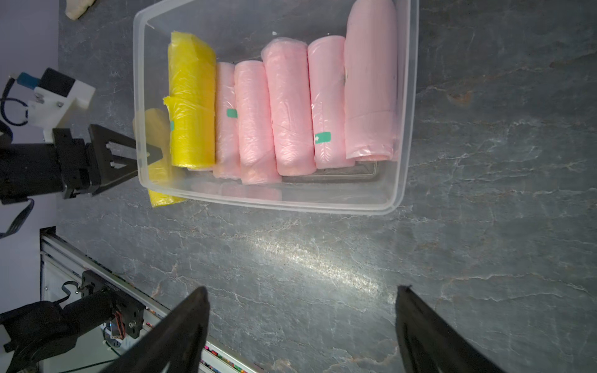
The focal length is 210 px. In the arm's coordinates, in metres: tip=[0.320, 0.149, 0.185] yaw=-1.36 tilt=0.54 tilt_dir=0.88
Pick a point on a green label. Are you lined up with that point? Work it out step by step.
Green label: at (324, 136)
Where the gripper would land: (350, 219)
Error right in the image: about -0.022 m
Error up in the image: about 0.090 m
Image right, in the arm's axes = (cos(yaw), sin(yaw)) = (cos(-1.36), sin(-1.36)) = (0.209, -0.978)
Image up, in the arm's axes = (-sin(yaw), cos(yaw)) = (0.978, 0.209)
Move = error right * image right + error up * image up = -0.022 * (0.209, -0.978) + 0.090 * (0.978, 0.209) = (0.083, 0.040) m
Target = tip + move = (0.320, 0.149) + (0.083, 0.040) = (0.403, 0.189) m
Length of the move = sqrt(0.083^2 + 0.040^2) = 0.092 m
Lined up (within 0.02 m)? 0.092 >= 0.02, so no
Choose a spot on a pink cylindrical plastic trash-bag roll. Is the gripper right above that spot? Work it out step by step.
Pink cylindrical plastic trash-bag roll: at (326, 49)
Where the gripper would land: (350, 219)
Error right in the image: about -0.021 m
Error up in the image: about 0.171 m
Image right, in the arm's axes = (cos(yaw), sin(yaw)) = (cos(-1.36), sin(-1.36)) = (0.209, -0.978)
Image up, in the arm's axes = (-sin(yaw), cos(yaw)) = (0.978, 0.209)
Move = error right * image right + error up * image up = -0.021 * (0.209, -0.978) + 0.171 * (0.978, 0.209) = (0.163, 0.056) m
Target = tip + move = (0.320, 0.149) + (0.163, 0.056) = (0.483, 0.205) m
Length of the move = sqrt(0.163^2 + 0.056^2) = 0.172 m
Lined up (within 0.02 m)? 0.172 >= 0.02, so no
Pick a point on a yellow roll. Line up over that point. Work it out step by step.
Yellow roll: at (189, 103)
Where the gripper would land: (350, 219)
Error right in the image: about -0.163 m
Error up in the image: about 0.124 m
Image right, in the arm's axes = (cos(yaw), sin(yaw)) = (cos(-1.36), sin(-1.36)) = (0.209, -0.978)
Image up, in the arm's axes = (-sin(yaw), cos(yaw)) = (0.978, 0.209)
Move = error right * image right + error up * image up = -0.163 * (0.209, -0.978) + 0.124 * (0.978, 0.209) = (0.087, 0.185) m
Target = tip + move = (0.320, 0.149) + (0.087, 0.185) = (0.407, 0.334) m
Length of the move = sqrt(0.087^2 + 0.185^2) = 0.204 m
Lined up before the move (within 0.02 m)? 0.204 >= 0.02, so no
